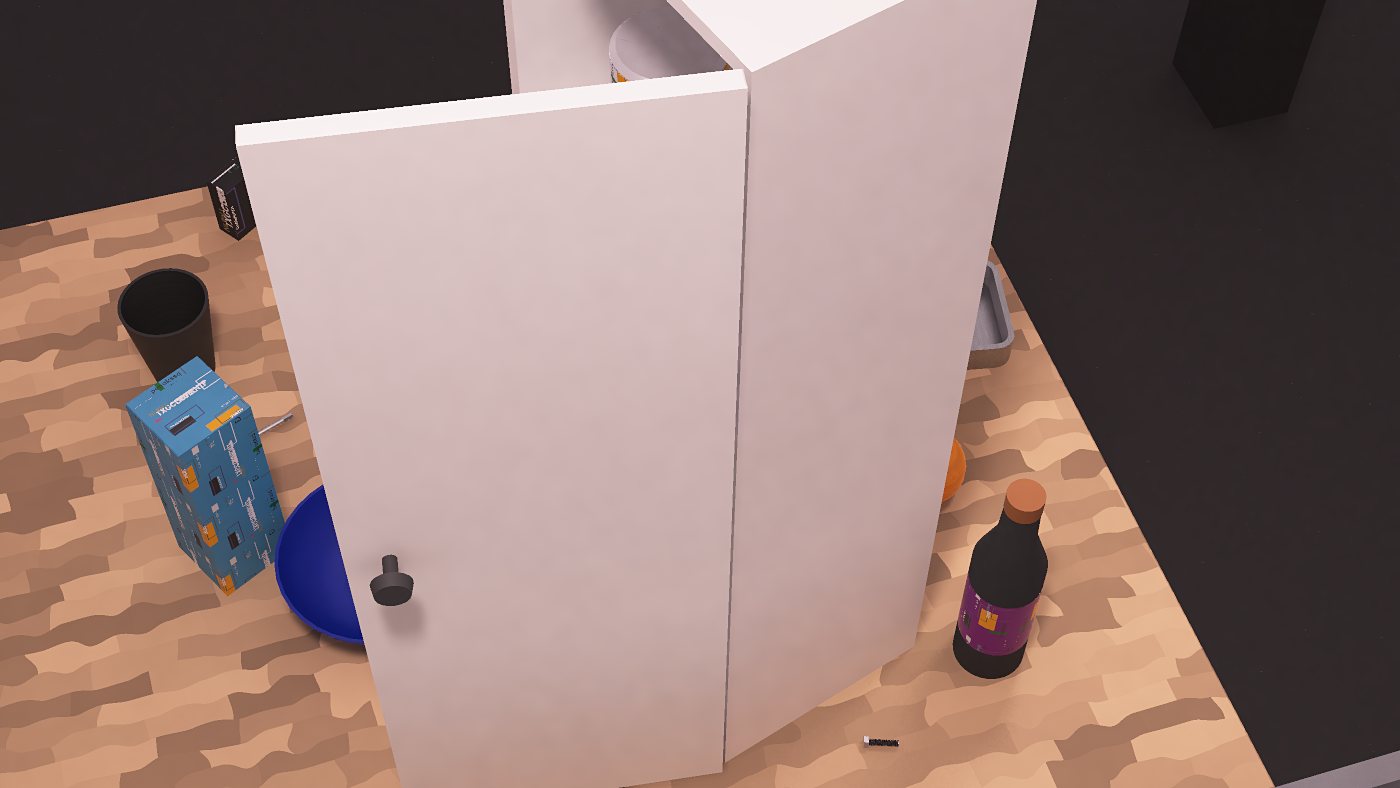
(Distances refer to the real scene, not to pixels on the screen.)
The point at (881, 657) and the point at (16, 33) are 230 cm apart.
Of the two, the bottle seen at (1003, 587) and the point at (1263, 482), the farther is the point at (1263, 482).
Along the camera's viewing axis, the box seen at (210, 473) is 156 cm out.
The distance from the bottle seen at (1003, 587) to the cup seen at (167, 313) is 81 cm.
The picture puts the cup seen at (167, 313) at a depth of 181 cm.
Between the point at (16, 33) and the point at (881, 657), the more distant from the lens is the point at (16, 33).
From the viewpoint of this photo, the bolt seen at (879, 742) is 160 cm away.
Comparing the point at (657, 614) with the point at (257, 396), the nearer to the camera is the point at (657, 614).
